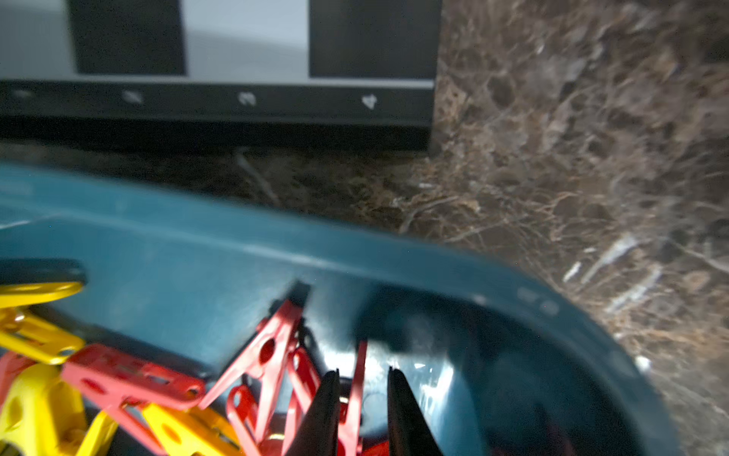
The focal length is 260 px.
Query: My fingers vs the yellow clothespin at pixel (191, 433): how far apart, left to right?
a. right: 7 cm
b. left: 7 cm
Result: b.
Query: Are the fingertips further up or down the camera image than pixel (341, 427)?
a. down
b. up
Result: b.
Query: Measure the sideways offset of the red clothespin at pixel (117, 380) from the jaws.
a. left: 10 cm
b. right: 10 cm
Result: a.
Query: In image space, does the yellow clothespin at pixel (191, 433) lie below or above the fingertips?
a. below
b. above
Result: a.
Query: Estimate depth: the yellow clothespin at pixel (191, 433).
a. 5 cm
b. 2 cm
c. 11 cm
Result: c.
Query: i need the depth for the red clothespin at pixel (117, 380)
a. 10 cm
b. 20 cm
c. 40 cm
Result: a.
